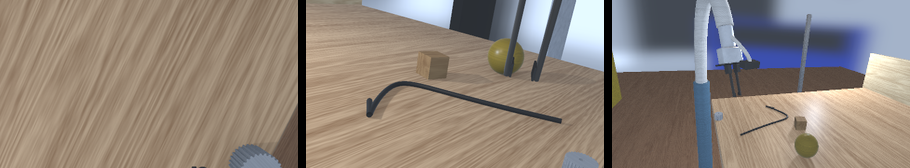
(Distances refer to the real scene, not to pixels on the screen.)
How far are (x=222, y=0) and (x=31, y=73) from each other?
14.8 centimetres

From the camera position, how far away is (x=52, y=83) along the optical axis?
20.0 centimetres

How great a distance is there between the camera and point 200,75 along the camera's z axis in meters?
0.20

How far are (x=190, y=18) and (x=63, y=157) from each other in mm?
139

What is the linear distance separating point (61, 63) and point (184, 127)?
101 mm

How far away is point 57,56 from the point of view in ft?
0.65

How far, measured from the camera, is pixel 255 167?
186mm

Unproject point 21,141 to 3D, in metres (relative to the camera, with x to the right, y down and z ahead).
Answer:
(-0.094, 0.042, 0.202)

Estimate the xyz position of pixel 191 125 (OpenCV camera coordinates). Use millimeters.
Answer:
(32, 31, 206)

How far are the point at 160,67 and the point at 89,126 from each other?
6.8 cm

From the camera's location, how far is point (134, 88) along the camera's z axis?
20.3 cm

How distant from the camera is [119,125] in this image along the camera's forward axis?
0.20 metres

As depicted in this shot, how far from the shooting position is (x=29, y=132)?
202mm

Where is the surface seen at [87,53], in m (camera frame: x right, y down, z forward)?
(-0.045, -0.022, 0.200)

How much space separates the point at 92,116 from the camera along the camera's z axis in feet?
0.67

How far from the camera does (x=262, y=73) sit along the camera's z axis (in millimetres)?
205
